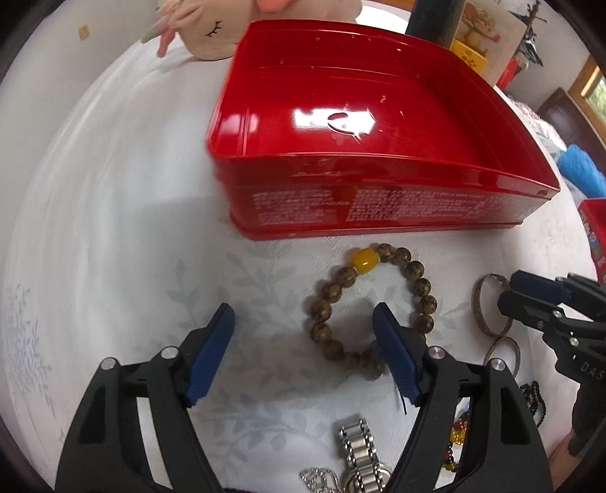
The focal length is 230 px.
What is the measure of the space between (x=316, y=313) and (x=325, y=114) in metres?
0.17

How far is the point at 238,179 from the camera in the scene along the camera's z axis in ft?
0.27

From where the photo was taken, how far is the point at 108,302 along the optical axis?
114 millimetres

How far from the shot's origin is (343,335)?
0.12 metres

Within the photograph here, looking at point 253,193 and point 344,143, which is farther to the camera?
point 344,143

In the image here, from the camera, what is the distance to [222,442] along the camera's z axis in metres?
0.09

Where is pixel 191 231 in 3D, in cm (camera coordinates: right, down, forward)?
(-7.2, -1.2, 13.5)

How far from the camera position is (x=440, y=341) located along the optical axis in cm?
11.8

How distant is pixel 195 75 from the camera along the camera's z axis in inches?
8.15

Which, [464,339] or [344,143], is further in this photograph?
[344,143]

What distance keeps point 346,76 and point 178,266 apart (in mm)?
261

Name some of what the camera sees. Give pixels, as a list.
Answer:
- wooden bead bracelet [373, 303]

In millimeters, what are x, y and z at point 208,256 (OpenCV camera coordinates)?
(-57, 4, 130)

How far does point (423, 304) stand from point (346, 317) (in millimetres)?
47

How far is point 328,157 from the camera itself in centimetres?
7.6

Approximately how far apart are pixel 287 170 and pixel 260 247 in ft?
0.21

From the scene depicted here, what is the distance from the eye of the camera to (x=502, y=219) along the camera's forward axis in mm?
131

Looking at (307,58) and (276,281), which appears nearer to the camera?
(276,281)
